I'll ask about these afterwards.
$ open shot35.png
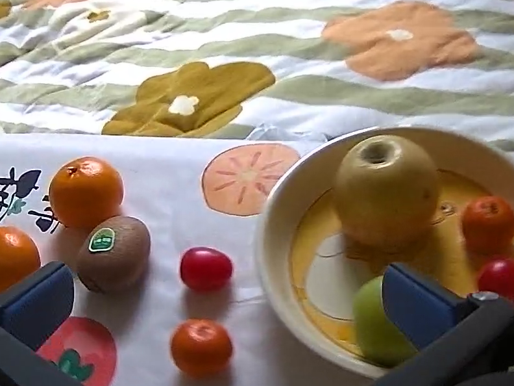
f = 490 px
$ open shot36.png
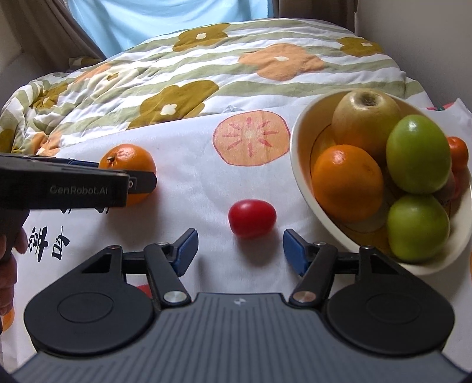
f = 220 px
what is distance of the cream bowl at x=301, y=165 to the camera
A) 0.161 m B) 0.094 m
A)
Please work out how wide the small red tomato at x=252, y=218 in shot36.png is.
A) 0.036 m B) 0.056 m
A)
